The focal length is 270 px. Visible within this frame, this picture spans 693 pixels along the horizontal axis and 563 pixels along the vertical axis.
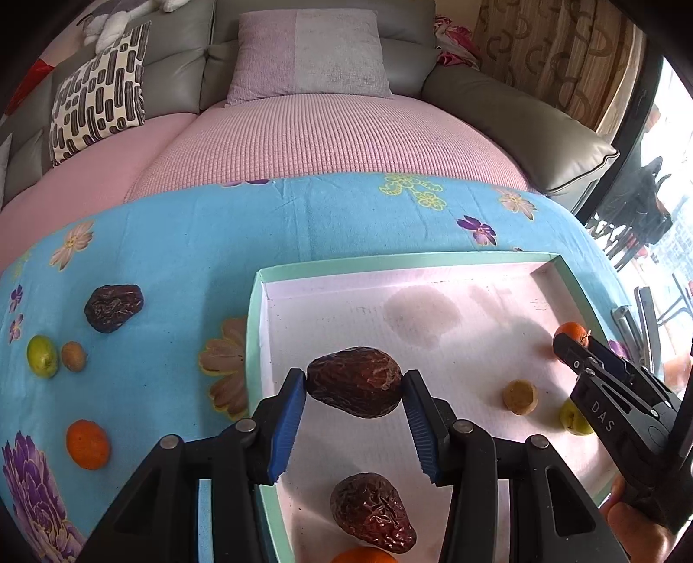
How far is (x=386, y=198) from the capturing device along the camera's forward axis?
0.261 meters

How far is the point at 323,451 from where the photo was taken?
132 mm

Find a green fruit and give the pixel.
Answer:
[41,355]

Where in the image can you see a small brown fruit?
(73, 355)

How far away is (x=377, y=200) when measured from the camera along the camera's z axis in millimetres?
258

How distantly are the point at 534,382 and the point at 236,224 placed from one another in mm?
287

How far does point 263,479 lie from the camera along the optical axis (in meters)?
0.062

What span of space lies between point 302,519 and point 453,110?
84.7cm

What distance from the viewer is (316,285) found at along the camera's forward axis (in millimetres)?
176

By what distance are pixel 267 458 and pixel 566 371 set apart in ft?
0.789

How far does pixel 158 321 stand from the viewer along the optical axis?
0.162 m

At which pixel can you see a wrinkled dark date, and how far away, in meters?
[354, 381], 0.109 meters

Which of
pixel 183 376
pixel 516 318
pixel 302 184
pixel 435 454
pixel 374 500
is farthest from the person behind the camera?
pixel 302 184

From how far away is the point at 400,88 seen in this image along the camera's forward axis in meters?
0.619

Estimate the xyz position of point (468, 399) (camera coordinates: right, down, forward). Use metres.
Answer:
(0.078, 0.062, 0.156)

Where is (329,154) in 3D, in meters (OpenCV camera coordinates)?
(-0.029, -0.204, 0.317)

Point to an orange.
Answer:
(87, 444)

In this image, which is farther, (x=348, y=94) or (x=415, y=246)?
(x=348, y=94)

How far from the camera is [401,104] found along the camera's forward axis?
492 mm

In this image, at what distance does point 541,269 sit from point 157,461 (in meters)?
0.319

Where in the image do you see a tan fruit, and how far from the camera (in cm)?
(520, 396), 14.0 cm

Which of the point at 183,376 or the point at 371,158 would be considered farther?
the point at 371,158
